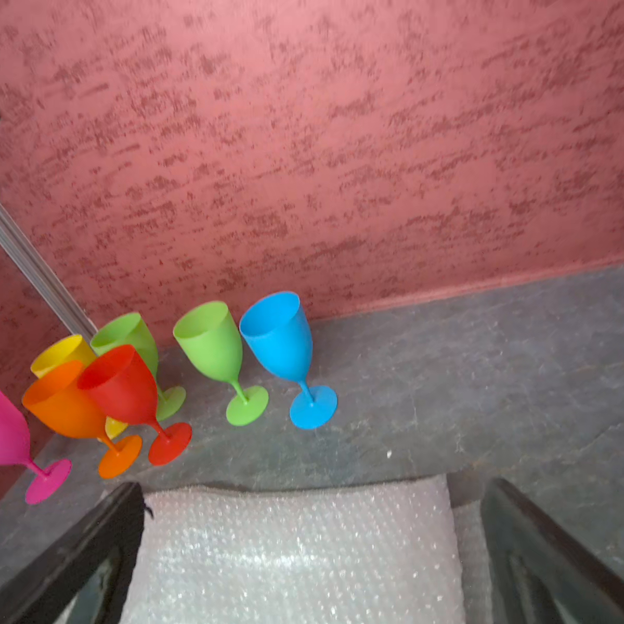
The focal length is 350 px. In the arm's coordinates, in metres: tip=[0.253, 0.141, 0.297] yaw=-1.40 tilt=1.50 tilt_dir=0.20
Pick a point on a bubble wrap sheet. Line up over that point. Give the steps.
Bubble wrap sheet: pixel (300, 551)
Going straight down, the gripper lands: below the picture
Gap right in the picture ~ -0.106 m
Gap up in the picture ~ 0.124 m
Picture right, in the arm's axes = (cos(yaw), sin(yaw)) = (cos(-1.40), sin(-1.40)) = (0.170, -0.985)
Picture up, in the arm's axes = (-sin(yaw), cos(yaw)) = (0.985, 0.170)
Move = gap right * picture right + gap up * picture up = -0.106 * (0.170, -0.985) + 0.124 * (0.985, 0.170) = (0.104, 0.125) m
New position = tip + move = (0.253, 0.141) + (0.104, 0.125) = (0.357, 0.266) m
Distance to move = sqrt(0.104**2 + 0.125**2) = 0.163 m
Lined up before moving (within 0.02 m)? 0.163 >= 0.02, so no
